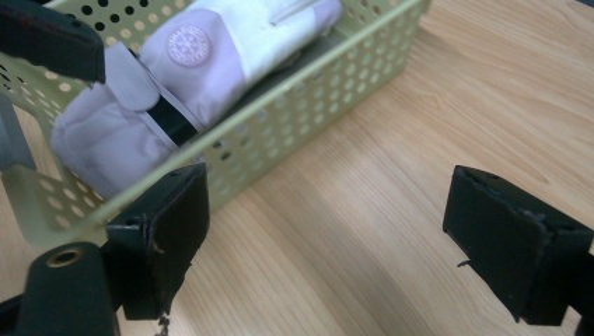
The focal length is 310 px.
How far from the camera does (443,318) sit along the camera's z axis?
18.2cm

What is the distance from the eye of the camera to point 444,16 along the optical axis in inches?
11.87

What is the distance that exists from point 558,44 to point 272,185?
0.283 metres

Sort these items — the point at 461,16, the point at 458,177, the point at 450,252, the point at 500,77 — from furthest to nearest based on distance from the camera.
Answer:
the point at 461,16 → the point at 500,77 → the point at 450,252 → the point at 458,177

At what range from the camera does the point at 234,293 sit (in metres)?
0.202

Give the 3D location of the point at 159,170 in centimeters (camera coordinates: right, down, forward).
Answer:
(-7.0, 0.1, 15.6)

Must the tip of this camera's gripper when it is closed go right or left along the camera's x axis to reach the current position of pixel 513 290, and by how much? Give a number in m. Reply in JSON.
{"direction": "right", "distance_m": 0.042}

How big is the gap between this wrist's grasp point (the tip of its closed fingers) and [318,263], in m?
0.110

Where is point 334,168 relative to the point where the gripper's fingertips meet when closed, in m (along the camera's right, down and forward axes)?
(0.020, -0.006, 0.124)

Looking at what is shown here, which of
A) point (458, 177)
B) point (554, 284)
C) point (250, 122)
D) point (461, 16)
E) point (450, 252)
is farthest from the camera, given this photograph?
point (461, 16)

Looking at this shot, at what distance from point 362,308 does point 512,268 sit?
5.30 inches

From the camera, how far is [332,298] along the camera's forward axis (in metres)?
0.194

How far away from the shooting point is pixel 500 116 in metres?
0.242

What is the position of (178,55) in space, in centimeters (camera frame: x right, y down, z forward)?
(-8.2, -7.8, 21.2)

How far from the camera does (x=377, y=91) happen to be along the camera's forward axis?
0.877 feet

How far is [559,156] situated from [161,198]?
27.2 cm

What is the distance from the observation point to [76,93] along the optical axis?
0.965ft

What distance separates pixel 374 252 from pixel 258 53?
0.158m

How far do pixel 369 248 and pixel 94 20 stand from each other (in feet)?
1.005

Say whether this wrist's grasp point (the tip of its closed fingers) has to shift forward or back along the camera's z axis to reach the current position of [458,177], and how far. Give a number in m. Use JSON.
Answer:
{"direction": "back", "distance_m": 0.023}

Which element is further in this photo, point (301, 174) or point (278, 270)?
point (301, 174)

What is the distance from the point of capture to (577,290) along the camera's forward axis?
65 mm

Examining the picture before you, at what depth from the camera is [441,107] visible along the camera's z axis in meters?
0.253

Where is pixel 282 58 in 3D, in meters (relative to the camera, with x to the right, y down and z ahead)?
(-0.010, -0.079, 0.219)

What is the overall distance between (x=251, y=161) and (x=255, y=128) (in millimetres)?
35

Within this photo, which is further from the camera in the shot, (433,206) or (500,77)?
(500,77)

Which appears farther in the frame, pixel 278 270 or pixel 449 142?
pixel 449 142
